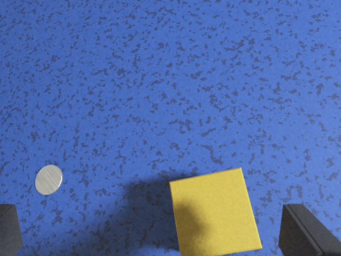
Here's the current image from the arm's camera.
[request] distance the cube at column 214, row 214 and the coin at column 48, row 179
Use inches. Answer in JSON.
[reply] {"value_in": 5.6}
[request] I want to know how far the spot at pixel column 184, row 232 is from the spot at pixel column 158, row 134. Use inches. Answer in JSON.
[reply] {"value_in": 3.4}
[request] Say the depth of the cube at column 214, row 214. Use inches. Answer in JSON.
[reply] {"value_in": 5.5}
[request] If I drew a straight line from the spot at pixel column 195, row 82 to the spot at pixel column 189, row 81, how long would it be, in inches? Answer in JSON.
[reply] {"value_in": 0.2}
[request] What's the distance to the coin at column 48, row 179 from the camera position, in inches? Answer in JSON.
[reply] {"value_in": 8.4}
